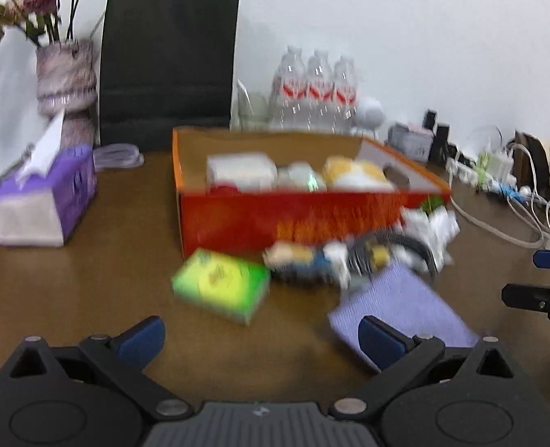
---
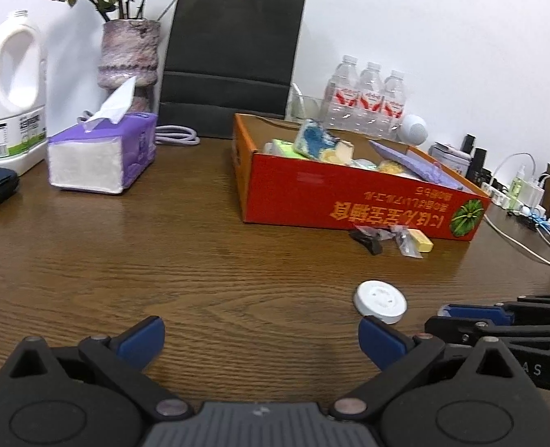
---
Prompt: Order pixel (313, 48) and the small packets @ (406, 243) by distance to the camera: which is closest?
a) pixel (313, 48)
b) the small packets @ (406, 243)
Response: b

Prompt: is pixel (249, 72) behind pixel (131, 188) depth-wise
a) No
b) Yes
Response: b

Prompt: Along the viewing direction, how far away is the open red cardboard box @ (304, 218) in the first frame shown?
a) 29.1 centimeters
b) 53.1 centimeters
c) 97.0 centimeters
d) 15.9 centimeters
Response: a

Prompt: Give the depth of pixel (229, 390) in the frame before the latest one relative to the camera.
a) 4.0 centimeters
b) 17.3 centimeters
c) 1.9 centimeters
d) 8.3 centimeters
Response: b

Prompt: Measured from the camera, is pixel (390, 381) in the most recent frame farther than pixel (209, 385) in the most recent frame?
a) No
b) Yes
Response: a

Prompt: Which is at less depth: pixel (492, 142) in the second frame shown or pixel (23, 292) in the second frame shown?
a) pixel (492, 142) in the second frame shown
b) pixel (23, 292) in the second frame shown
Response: b

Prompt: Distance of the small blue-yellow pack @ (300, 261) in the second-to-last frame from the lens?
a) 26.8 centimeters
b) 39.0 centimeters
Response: a

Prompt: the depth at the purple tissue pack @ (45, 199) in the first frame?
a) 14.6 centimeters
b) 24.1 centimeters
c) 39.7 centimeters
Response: b

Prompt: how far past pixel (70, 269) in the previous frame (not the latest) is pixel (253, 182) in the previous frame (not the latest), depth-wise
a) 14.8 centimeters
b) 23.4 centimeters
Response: a

